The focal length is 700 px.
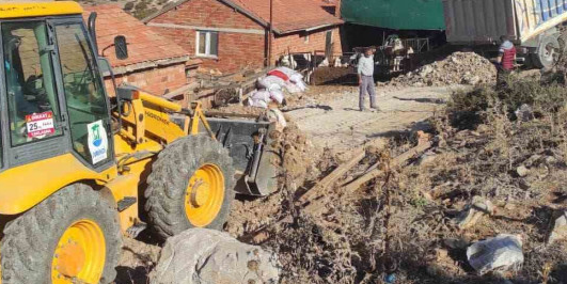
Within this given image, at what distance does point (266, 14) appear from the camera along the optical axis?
23852 millimetres

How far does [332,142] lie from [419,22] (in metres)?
13.8

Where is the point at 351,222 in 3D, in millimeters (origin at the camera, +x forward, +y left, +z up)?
(6367, -604, -721)

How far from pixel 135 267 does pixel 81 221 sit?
3.95 feet

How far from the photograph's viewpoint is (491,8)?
18197 mm

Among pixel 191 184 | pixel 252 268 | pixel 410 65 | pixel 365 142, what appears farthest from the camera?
pixel 410 65

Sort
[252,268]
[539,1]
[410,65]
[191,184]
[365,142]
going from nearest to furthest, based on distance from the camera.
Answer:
[252,268] → [191,184] → [365,142] → [539,1] → [410,65]

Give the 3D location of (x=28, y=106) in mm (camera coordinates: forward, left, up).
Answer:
(5206, 1963, 274)

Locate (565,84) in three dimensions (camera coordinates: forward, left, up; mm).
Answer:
(11523, -4426, 910)

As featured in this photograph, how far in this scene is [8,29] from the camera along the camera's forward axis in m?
4.98

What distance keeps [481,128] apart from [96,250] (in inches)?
272

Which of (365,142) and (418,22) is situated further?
(418,22)

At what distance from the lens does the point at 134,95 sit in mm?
6539

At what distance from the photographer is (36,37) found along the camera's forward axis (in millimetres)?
5271

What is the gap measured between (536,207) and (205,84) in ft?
38.9

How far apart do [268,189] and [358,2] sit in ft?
63.2

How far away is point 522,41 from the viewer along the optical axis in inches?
702

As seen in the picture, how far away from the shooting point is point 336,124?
14110 mm

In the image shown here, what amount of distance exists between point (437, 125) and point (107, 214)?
269 inches

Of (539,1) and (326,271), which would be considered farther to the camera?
(539,1)

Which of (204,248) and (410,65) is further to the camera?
(410,65)

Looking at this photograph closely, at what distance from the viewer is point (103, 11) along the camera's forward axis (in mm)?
15676

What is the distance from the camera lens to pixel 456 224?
6833 millimetres
